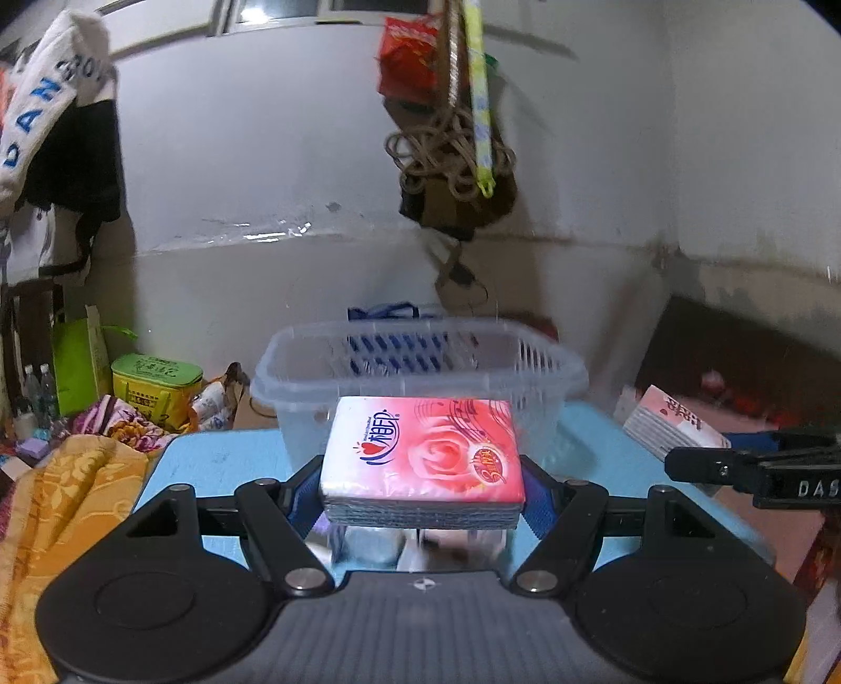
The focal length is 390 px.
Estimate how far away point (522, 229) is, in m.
1.10
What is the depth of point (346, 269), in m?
1.05
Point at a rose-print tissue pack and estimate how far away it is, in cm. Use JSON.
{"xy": [423, 455], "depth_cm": 13.0}
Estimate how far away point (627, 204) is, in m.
1.12
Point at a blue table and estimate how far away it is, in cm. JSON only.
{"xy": [221, 463], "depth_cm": 38.5}
